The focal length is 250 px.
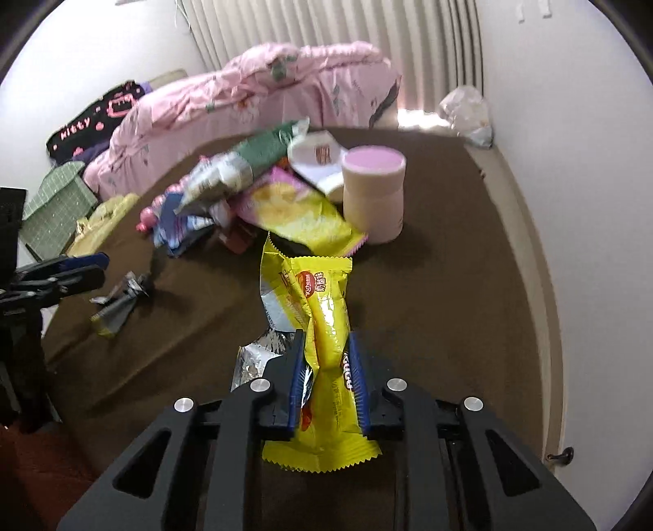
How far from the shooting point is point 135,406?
0.12 m

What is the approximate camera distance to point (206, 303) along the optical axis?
18.2cm

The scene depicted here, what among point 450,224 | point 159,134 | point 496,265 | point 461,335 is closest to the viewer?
point 461,335

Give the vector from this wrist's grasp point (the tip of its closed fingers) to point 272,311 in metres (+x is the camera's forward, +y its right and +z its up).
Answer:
(0.001, -0.030, 0.017)

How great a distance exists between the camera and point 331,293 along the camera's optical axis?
124 millimetres

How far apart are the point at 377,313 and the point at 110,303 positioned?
252 millimetres

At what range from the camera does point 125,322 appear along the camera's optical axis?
17.6 cm

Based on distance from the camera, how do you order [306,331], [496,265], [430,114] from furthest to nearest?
[430,114] → [496,265] → [306,331]

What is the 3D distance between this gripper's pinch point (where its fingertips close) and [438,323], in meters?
0.07

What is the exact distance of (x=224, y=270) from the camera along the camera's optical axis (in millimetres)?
204

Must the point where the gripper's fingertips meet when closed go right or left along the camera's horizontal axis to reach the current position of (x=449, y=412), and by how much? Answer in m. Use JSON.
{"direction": "right", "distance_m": 0.039}

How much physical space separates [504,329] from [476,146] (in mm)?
1710

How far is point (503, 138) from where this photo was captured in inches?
41.35

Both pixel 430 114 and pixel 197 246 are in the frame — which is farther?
pixel 430 114

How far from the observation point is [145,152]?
71.8 centimetres

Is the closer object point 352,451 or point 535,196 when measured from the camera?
point 352,451

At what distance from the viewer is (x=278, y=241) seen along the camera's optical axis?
19.9 cm

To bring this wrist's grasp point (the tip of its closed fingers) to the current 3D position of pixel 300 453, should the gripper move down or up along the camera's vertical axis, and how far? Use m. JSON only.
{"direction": "down", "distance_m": 0.037}

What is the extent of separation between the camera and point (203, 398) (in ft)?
0.43

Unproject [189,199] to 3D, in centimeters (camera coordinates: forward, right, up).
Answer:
(19.1, -12.1, 6.6)

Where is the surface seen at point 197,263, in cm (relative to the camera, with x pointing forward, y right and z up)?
(21.4, -12.1, 1.0)

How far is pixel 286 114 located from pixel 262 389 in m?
0.58

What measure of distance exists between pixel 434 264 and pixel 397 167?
3.09 inches

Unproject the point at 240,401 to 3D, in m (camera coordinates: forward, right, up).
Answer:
(0.067, -0.027, -0.039)

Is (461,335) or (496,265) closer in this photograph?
(461,335)

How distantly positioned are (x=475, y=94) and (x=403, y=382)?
1906mm

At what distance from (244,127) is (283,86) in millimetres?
160
